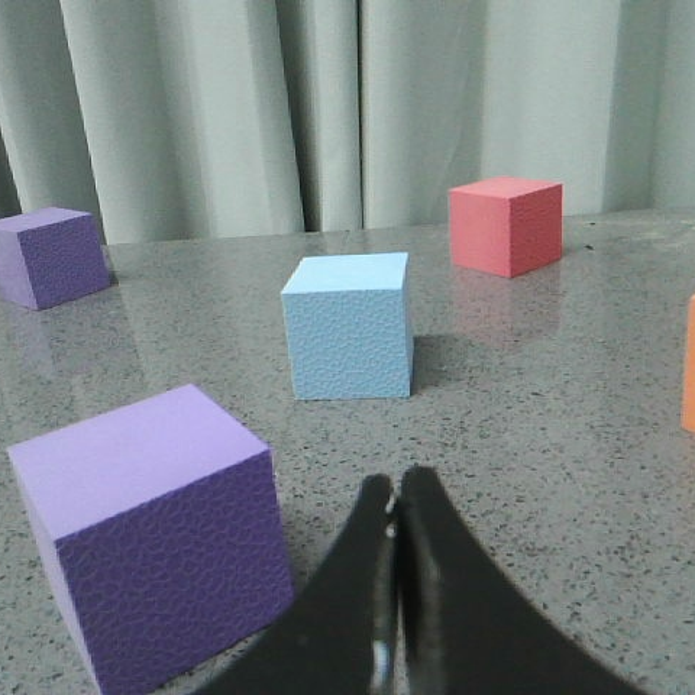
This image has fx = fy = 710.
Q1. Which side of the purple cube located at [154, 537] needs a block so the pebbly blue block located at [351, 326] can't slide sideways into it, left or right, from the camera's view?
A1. right

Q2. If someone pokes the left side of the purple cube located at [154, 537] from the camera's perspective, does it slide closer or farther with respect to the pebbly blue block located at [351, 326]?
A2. closer

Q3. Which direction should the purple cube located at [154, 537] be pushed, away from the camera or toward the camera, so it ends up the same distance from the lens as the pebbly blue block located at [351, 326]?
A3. away from the camera

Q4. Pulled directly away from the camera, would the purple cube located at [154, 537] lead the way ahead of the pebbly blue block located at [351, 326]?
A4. no

